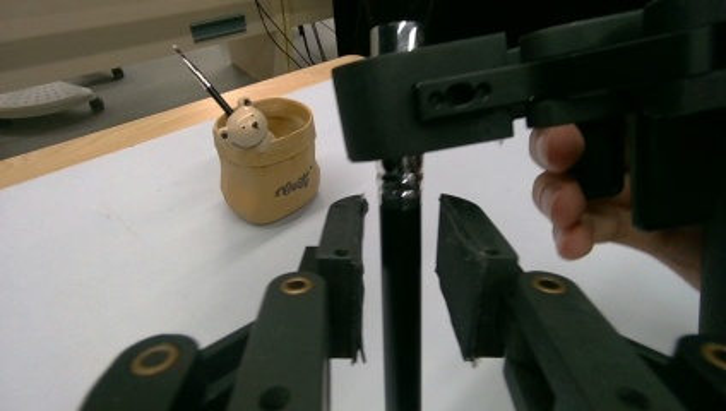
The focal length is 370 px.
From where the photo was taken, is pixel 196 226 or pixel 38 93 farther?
pixel 38 93

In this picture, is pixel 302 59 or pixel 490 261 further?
pixel 302 59

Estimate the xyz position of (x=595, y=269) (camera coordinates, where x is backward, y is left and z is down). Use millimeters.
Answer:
(-283, -178, 50)

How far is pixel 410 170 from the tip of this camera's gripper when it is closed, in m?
0.033

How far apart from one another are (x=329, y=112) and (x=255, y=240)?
22.0 cm

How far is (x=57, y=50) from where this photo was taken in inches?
45.38

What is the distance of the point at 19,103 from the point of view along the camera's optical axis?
1.469 m

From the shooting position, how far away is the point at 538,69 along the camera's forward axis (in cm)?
8.0

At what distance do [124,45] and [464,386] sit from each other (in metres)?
1.510

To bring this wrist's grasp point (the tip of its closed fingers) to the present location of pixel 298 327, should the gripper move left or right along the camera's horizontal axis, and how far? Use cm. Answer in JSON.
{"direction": "left", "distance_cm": 1.9}

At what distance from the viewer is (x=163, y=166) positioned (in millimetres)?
371

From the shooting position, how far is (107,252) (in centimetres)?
28.8

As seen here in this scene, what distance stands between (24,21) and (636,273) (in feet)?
5.064

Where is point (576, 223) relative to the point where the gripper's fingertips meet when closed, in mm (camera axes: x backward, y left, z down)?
(-36, -77, 0)

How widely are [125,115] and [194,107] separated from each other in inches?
55.73

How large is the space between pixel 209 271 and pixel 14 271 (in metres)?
0.144

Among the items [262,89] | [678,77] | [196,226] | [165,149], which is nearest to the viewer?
[678,77]

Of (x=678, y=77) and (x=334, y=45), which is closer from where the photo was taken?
(x=678, y=77)

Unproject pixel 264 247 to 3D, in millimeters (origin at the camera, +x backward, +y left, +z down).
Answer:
(-295, 79, 34)

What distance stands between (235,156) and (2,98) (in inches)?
73.89

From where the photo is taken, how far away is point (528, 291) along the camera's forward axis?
0.065 metres

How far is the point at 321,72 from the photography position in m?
0.586

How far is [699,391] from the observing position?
0.171ft

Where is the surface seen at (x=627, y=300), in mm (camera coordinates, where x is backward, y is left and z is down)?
(-263, -188, 68)

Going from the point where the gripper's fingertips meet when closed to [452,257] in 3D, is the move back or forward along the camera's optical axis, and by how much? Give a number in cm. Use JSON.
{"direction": "back", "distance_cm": 3.0}

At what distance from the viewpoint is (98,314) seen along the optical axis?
0.249m

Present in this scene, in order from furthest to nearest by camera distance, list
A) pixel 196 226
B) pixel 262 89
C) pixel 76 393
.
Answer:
pixel 262 89
pixel 196 226
pixel 76 393
